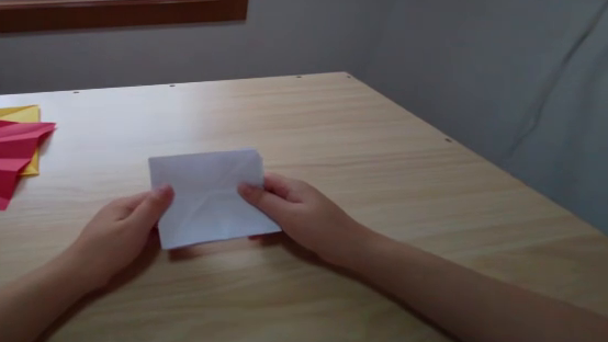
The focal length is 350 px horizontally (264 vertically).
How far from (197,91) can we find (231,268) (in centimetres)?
38.9

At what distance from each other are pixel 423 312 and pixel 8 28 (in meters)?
1.180

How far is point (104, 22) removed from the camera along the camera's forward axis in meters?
0.862

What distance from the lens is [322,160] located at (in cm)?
47.1

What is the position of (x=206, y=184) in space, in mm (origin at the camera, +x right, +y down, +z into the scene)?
(-87, 19, 327)

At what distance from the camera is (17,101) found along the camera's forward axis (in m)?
0.470

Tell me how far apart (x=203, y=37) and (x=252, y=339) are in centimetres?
107.1

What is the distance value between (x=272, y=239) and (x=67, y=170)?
0.864 ft

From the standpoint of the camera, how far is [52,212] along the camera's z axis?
0.337m

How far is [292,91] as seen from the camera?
2.062 feet

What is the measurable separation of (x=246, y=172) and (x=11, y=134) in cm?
34.2

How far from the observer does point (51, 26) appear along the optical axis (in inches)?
31.44

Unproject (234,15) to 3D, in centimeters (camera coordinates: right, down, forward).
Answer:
(-19.1, -64.4, 101.0)

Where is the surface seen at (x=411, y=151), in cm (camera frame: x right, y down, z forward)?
(13.3, -3.9, 53.5)

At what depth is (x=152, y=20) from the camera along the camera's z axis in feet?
3.038

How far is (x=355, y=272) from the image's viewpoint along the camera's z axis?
1.135 feet

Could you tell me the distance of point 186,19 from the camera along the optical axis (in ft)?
3.173
